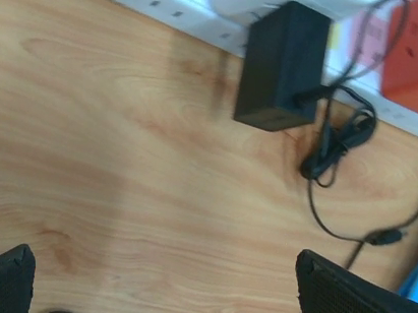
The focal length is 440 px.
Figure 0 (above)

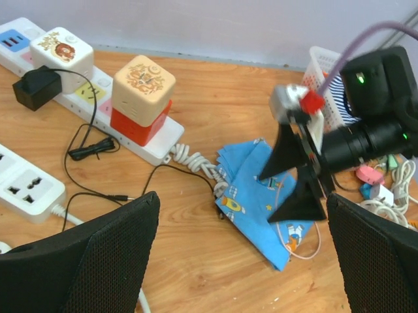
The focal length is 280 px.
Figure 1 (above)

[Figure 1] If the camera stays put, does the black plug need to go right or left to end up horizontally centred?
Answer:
right
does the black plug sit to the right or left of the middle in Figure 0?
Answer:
right
